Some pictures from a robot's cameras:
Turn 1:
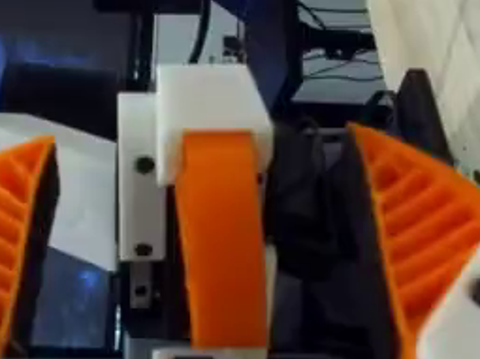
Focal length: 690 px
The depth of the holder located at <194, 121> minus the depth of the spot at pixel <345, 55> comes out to -952 mm.
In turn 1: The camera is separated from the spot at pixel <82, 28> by 2786 mm.
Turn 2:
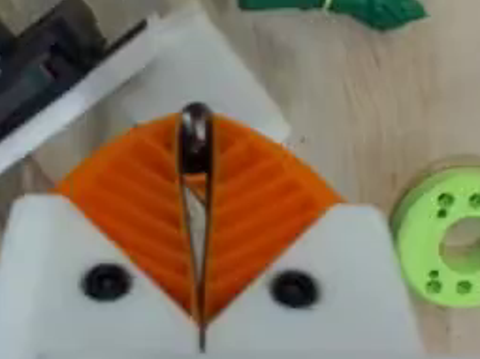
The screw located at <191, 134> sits 184 mm from the camera.
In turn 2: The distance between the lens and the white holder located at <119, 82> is 203 mm.
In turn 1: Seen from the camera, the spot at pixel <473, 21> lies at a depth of 407 mm.
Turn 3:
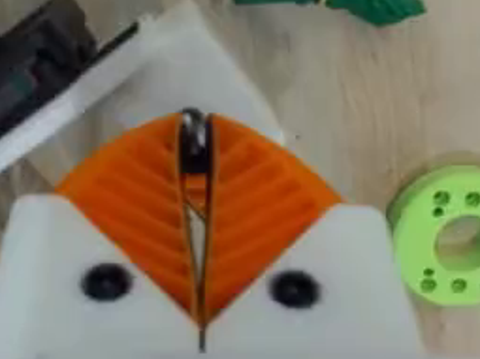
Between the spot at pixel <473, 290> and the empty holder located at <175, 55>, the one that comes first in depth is the empty holder located at <175, 55>.
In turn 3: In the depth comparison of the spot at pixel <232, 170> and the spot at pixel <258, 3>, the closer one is the spot at pixel <232, 170>.
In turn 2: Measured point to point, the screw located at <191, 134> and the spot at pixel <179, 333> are 67 mm apart.
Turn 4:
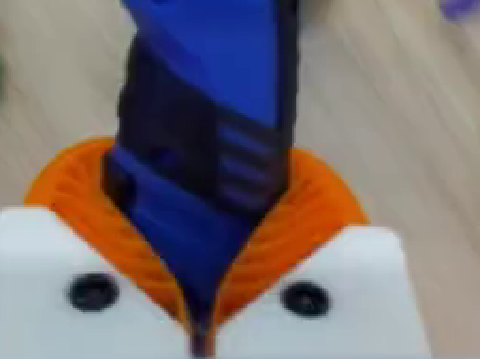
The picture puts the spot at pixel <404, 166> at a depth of 525 mm.
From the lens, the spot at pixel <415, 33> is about 544 mm away.
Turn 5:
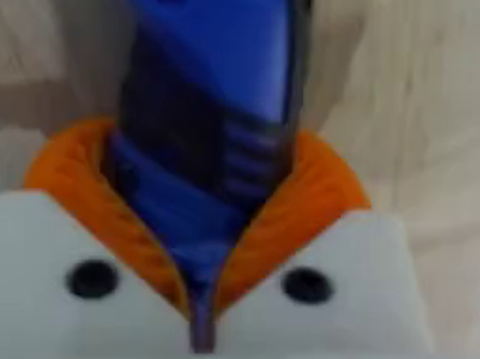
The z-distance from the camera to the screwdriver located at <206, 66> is 160 mm.
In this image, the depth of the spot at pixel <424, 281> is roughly 286 mm.
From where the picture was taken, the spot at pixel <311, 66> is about 200 mm away.
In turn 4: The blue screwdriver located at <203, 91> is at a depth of 156 mm.
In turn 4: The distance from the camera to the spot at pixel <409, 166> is 526 mm.
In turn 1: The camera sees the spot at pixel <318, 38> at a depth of 1128 mm.
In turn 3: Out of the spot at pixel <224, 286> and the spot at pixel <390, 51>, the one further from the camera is the spot at pixel <390, 51>.
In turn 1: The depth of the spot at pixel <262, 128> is 206 mm.
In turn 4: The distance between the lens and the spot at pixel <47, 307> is 118 mm.
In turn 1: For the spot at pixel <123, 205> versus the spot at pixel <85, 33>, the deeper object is the spot at pixel <85, 33>.
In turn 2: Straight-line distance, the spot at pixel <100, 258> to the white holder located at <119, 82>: 73 mm.
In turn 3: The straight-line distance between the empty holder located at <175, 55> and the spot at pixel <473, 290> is 309 mm.
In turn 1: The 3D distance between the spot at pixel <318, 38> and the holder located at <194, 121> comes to 956 mm.
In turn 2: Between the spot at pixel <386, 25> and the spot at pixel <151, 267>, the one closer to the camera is the spot at pixel <151, 267>.
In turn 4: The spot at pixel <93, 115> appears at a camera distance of 475 mm.
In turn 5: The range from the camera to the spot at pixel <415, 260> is 275 mm.
